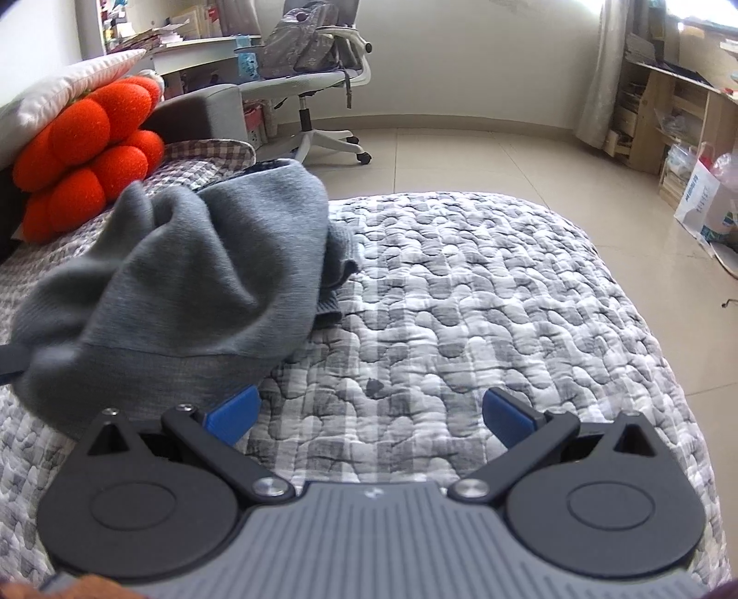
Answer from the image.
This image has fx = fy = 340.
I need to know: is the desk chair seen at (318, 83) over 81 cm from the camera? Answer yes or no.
yes

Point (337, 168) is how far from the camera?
around 145.1 cm

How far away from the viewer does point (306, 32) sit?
around 107.5 cm

